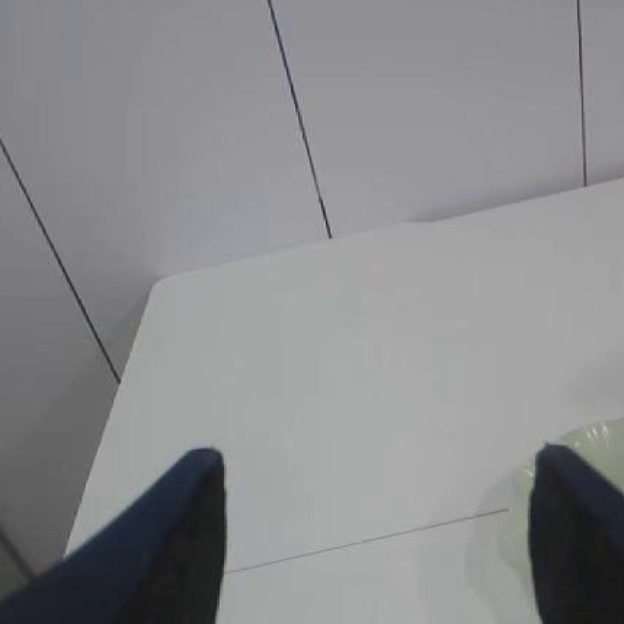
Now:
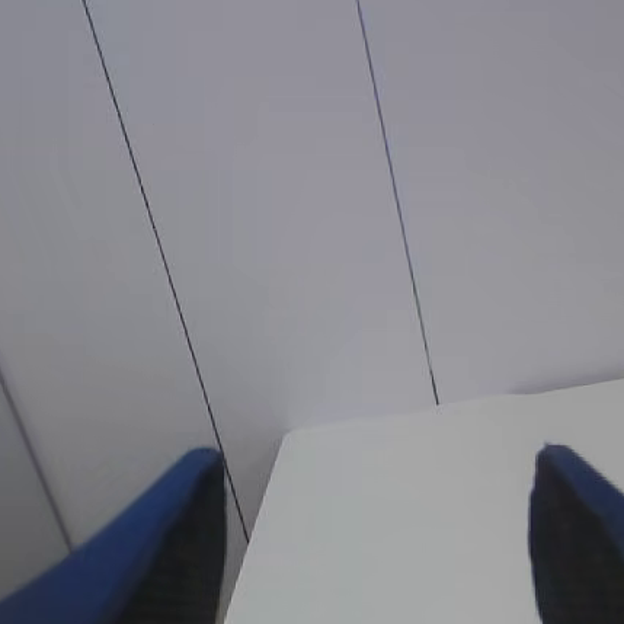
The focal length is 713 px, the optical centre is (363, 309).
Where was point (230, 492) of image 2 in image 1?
[96, 346]
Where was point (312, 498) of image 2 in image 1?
[183, 355]
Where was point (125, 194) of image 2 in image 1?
out of view
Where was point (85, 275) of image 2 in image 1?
out of view
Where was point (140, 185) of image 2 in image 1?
out of view
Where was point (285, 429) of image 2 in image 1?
[154, 276]
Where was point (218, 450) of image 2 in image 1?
[79, 306]
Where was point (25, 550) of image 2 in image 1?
out of view
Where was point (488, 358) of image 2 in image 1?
[384, 182]
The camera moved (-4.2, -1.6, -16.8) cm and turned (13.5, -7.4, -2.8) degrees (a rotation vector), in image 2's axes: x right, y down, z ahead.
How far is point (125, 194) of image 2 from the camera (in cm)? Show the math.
In image 1: out of view, so can't triangulate
Estimated depth: about 115.8 cm
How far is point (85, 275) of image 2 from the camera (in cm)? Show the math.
In image 1: out of view, so can't triangulate
Estimated depth: about 120.5 cm
